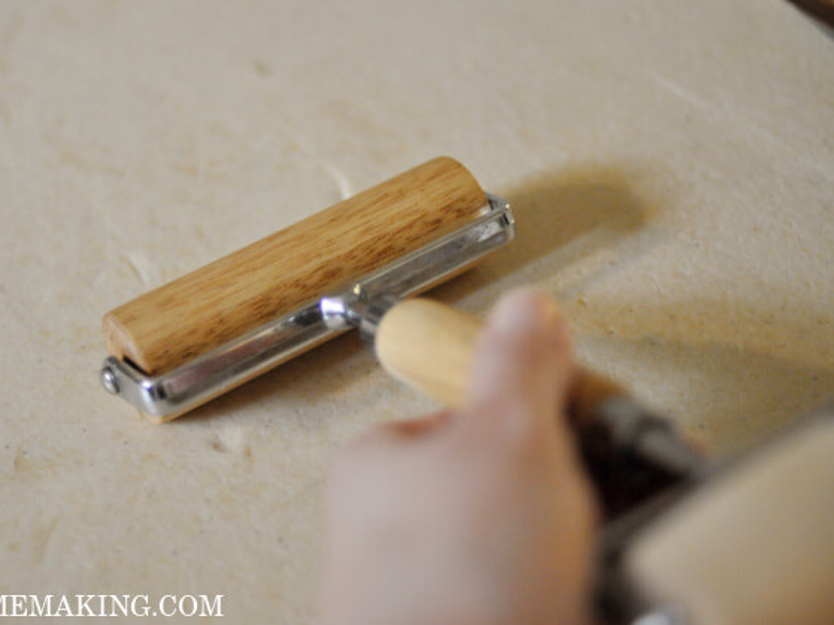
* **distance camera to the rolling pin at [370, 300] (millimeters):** 355
